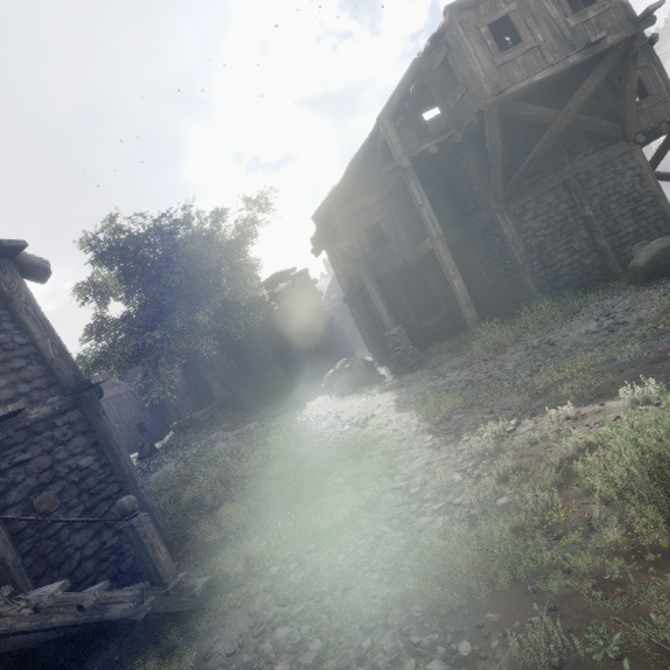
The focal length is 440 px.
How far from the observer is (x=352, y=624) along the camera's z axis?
14.0 ft

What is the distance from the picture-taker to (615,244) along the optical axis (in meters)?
15.5

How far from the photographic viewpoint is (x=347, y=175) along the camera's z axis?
57.8 feet

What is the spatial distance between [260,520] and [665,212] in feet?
53.7

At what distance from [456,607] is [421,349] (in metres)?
14.9

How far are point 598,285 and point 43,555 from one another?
16.0 m

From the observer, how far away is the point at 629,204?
50.9ft

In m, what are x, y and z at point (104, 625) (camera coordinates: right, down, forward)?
(-3.69, 4.65, 6.60)

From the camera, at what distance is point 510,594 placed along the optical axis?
378 cm

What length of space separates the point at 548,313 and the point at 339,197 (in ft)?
29.6

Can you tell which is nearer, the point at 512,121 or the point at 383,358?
the point at 512,121

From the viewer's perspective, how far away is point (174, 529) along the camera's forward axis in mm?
8845

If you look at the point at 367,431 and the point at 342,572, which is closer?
the point at 342,572

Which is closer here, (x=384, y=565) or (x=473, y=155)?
(x=384, y=565)

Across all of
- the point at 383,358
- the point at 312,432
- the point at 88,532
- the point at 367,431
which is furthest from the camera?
the point at 383,358

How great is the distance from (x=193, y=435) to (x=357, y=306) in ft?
33.2

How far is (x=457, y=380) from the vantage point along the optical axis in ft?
37.7

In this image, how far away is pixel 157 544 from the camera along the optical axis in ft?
19.1

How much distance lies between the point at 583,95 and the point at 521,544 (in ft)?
48.4

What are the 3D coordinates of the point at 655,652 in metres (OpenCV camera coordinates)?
(1.92, 1.92, 2.66)

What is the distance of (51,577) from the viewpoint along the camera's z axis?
21.0 feet

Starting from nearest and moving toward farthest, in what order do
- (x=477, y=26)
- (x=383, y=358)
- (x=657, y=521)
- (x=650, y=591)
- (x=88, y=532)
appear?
(x=650, y=591) → (x=657, y=521) → (x=88, y=532) → (x=477, y=26) → (x=383, y=358)

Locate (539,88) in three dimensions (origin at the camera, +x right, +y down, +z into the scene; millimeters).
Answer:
(6273, -7597, 14256)
